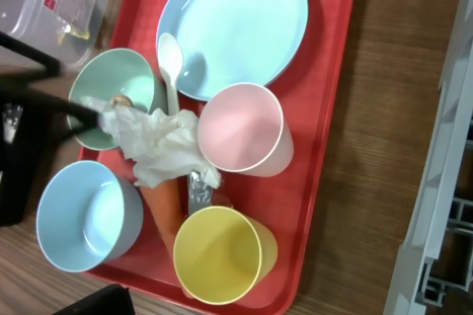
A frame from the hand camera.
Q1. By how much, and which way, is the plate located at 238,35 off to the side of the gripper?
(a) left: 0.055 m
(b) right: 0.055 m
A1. a

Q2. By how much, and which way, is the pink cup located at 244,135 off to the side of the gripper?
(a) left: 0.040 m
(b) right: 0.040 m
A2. a

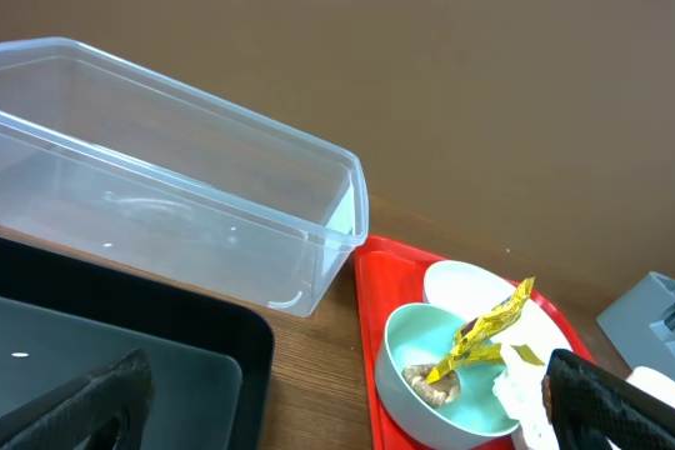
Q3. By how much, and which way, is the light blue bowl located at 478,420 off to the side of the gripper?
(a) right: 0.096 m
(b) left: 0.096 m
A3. a

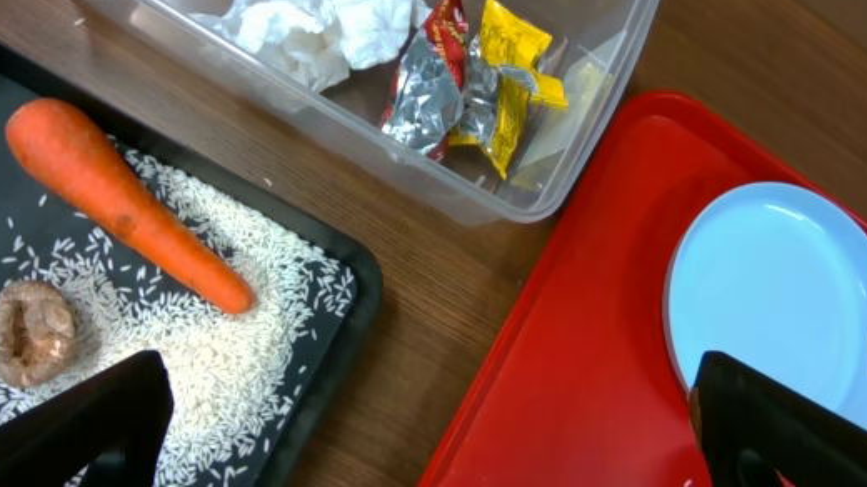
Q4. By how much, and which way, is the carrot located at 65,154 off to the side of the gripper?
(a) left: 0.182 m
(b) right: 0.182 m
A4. a

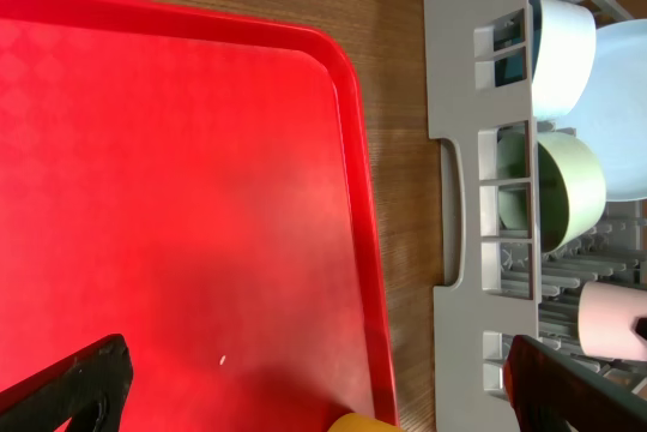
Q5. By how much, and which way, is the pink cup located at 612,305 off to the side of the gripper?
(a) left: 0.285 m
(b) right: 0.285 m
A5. b

